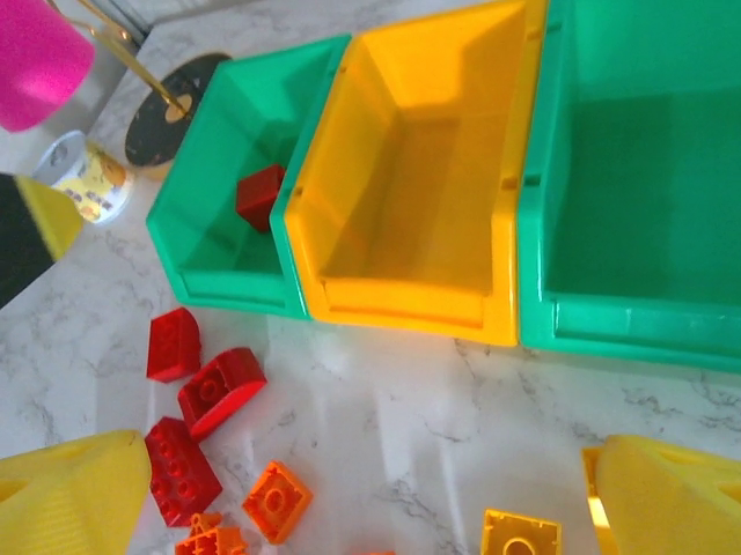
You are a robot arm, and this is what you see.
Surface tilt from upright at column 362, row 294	35 degrees
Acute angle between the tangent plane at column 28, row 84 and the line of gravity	18 degrees
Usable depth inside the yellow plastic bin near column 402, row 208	7.6cm
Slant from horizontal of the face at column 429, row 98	85 degrees
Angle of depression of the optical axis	54 degrees
